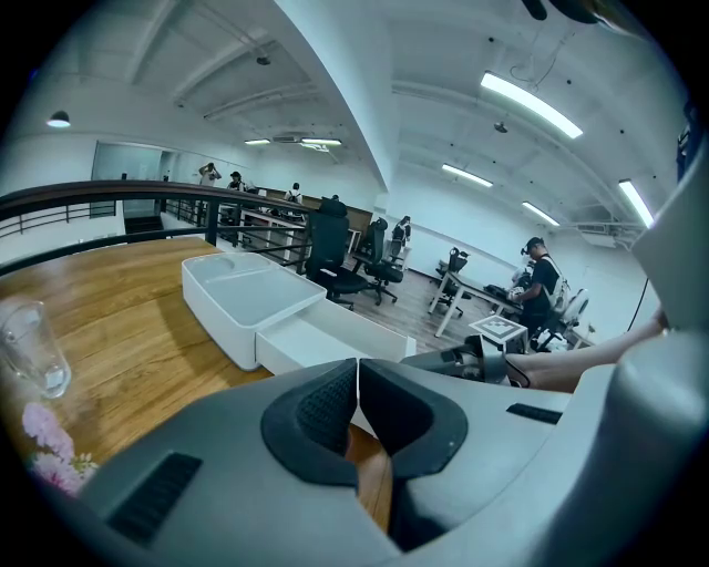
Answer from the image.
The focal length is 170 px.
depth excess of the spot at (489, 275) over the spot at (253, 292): 13 ft
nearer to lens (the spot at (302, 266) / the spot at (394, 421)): the spot at (394, 421)
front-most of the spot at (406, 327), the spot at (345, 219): the spot at (345, 219)
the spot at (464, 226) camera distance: 14 ft
